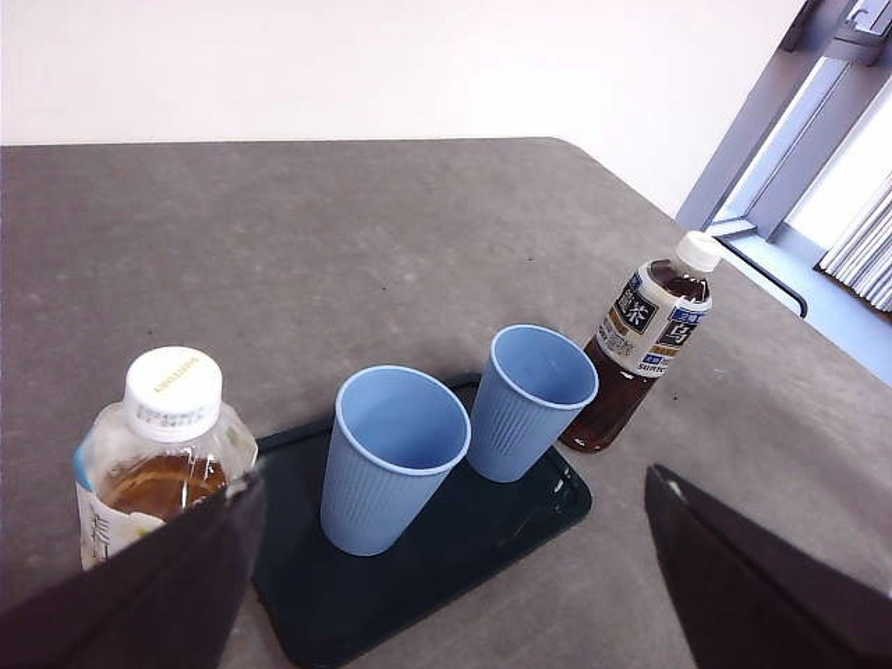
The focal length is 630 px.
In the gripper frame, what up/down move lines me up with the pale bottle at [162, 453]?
4.5 cm down
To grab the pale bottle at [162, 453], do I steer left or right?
left
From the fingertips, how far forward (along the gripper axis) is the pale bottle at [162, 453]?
about 8.7 cm
